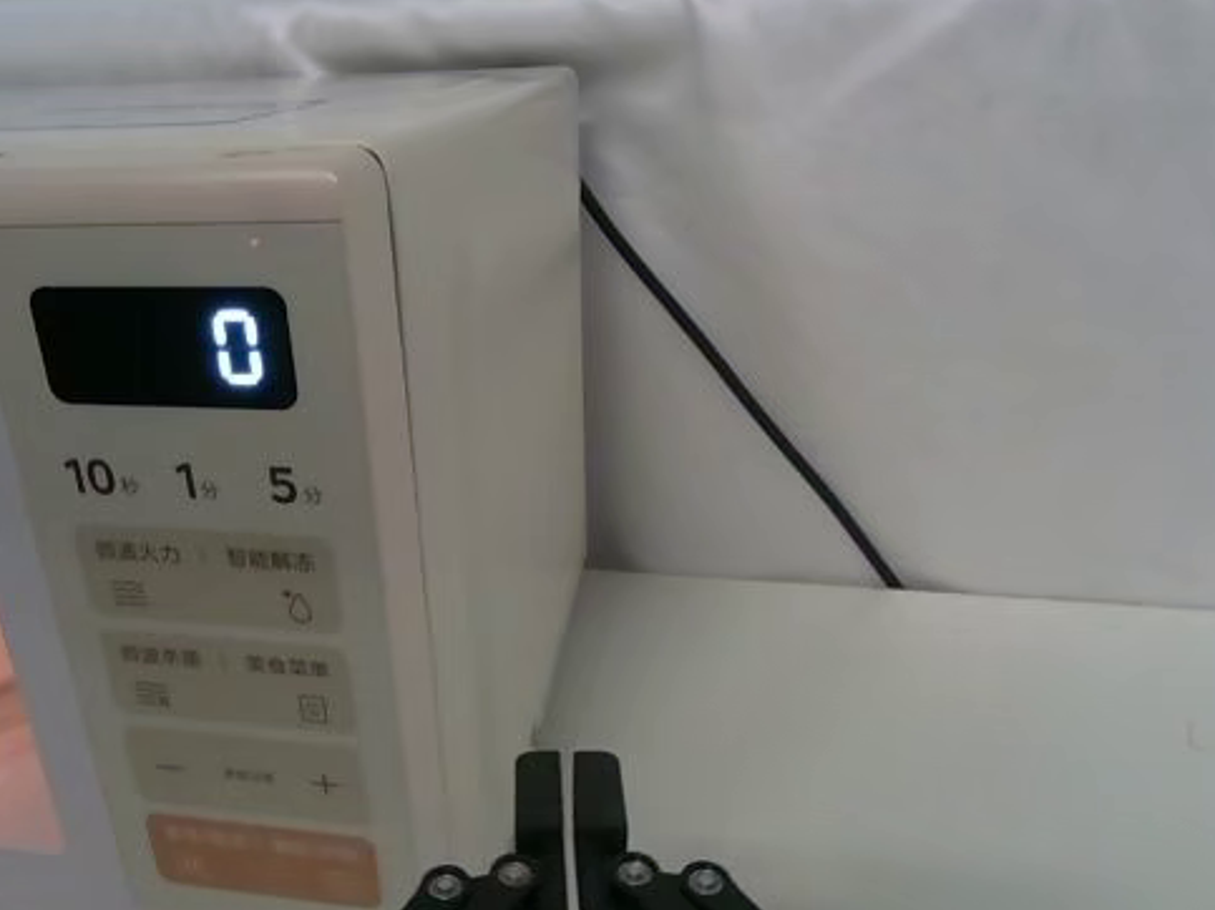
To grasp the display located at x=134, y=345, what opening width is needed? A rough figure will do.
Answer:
About 2 cm
